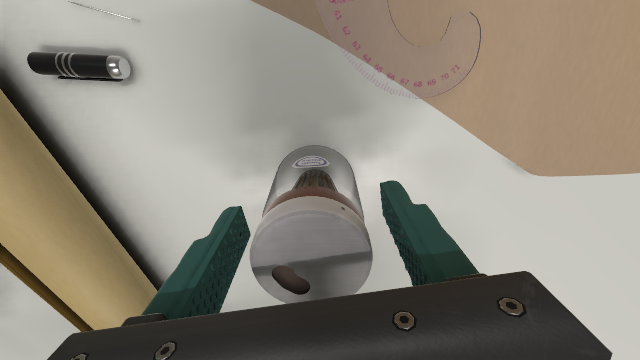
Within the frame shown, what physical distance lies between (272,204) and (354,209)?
0.118 feet

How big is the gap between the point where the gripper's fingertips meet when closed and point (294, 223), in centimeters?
4.9

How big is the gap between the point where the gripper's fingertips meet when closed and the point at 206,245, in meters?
0.058

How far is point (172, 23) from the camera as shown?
152 mm

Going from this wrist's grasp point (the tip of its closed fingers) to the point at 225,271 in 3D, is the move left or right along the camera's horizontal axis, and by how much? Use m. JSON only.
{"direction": "left", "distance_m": 0.037}

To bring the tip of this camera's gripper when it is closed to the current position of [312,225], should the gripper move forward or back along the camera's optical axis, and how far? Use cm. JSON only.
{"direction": "back", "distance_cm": 4.9}

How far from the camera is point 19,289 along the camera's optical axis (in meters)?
0.228

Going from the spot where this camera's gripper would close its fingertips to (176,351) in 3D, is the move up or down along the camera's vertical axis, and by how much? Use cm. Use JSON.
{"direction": "down", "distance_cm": 2.0}

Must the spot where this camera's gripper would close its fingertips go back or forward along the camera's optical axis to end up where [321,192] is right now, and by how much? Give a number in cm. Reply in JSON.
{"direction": "back", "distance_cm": 3.7}

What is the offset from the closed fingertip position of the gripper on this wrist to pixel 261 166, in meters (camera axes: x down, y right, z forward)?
(-0.026, -0.036, 0.033)

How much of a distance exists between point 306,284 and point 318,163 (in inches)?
2.37

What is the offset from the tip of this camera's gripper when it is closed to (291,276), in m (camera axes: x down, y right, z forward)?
(0.025, -0.008, -0.035)

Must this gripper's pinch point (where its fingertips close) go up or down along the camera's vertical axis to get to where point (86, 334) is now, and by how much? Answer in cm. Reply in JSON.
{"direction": "down", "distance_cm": 2.1}

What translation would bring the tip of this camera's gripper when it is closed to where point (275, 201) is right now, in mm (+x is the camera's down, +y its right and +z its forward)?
(-7, -15, -33)

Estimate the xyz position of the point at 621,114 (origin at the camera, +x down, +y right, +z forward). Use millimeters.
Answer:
(-41, 190, 171)

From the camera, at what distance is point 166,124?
17.4 centimetres

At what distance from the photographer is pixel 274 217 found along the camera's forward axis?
0.103 metres

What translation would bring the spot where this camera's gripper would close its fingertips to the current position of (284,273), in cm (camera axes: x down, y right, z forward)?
(2.3, -1.1, -3.6)

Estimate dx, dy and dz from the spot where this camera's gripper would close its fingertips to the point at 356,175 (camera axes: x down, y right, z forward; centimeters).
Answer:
(-2.0, 2.9, 3.6)
